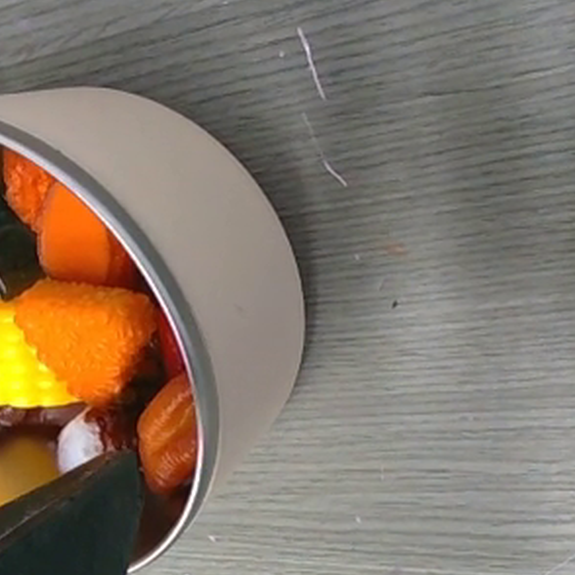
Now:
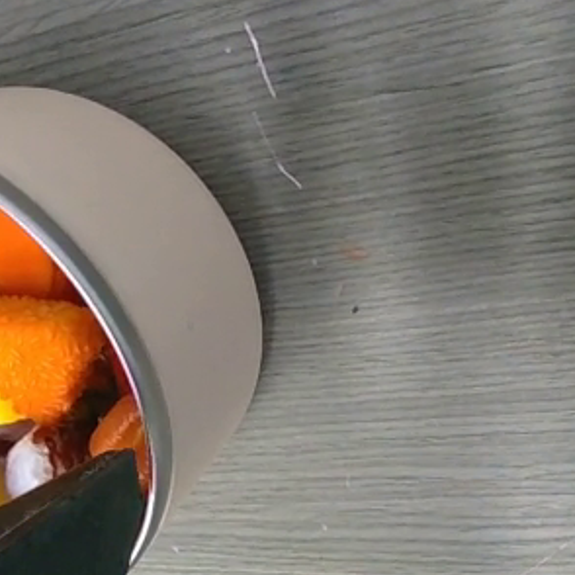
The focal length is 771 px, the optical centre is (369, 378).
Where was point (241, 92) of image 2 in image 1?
[292, 94]
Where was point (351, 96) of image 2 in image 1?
[396, 99]
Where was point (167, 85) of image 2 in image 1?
[222, 87]
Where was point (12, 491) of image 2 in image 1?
[64, 468]
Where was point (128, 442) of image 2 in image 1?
[174, 424]
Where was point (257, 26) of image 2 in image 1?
[309, 31]
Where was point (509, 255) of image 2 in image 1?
[545, 252]
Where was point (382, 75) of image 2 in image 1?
[427, 78]
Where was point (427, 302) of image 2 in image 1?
[464, 297]
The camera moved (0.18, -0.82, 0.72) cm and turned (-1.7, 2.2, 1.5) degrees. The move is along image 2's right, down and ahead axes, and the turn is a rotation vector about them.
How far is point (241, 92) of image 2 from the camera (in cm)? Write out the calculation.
Same point in image 1: (292, 94)
Lens distortion: small
With the camera's turn undone = (292, 94) rotated by (1.7, -2.2, -1.5) degrees = (253, 69)
Disparity in y = 69 - 92 = -23 px
Pixels from centre = 69 - 378 = -309 px
Depth = (focal length * move down - pixels from centre * move ahead) / disparity = (771 * (-0.82) - (-309) * 0.72) / (-23) = (-632.22 - (-222.48)) / (-23) = -409.74 / (-23) = 17.8 cm
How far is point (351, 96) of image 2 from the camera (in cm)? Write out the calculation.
Same point in image 1: (396, 99)
Lens distortion: small
With the camera's turn undone = (396, 99) rotated by (1.7, -2.2, -1.5) degrees = (359, 73)
Disparity in y = 73 - 96 = -23 px
Pixels from centre = 73 - 378 = -305 px
Depth = (focal length * move down - pixels from centre * move ahead) / disparity = (771 * (-0.82) - (-305) * 0.72) / (-23) = (-632.22 - (-219.6)) / (-23) = -412.62 / (-23) = 17.9 cm
